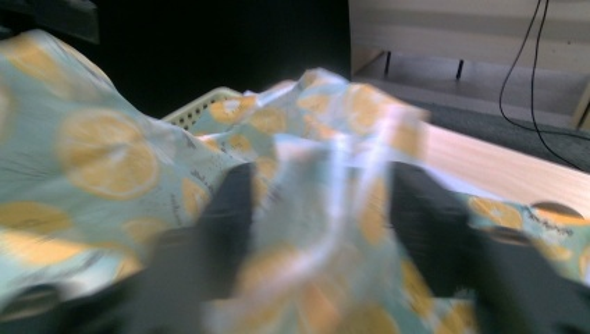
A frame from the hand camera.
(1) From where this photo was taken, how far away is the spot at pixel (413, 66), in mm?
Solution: Approximately 1854 mm
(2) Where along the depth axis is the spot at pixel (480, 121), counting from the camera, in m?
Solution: Approximately 1.360 m
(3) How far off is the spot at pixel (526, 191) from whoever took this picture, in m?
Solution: Approximately 0.337 m
